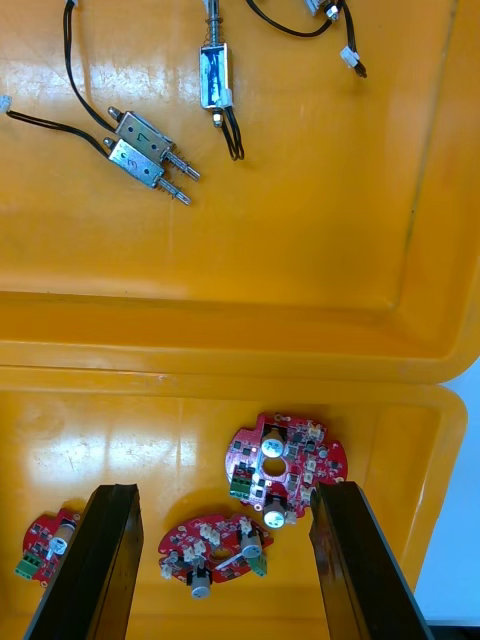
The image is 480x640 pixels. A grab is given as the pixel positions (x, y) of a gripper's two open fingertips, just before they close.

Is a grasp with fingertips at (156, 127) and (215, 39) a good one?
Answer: No

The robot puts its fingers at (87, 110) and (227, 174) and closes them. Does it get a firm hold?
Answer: No

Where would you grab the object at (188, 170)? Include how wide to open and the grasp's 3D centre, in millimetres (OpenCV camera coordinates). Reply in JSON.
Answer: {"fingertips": [[134, 197], [180, 123]], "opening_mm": 51, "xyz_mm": [-43, -87, 230]}

